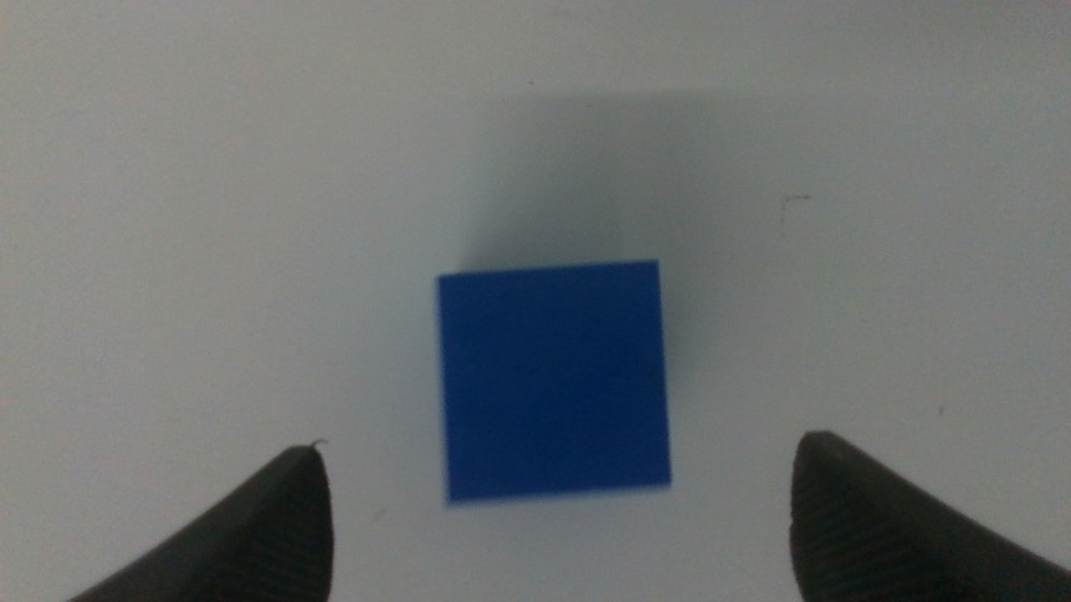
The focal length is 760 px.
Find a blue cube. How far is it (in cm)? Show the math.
Pixel: (553, 383)
Opposite edges: (442, 387), (664, 375)
Apparent size = √((664 - 442)² + (387 - 375)²) = 222 px
Actual size ≈ 5.0 cm
Distance = focal length · actual size / apparent size = 760 · 5.0 / 222 = 17.1 cm
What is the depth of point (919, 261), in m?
0.224
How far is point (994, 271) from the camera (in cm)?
22.5
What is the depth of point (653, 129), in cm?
22.0
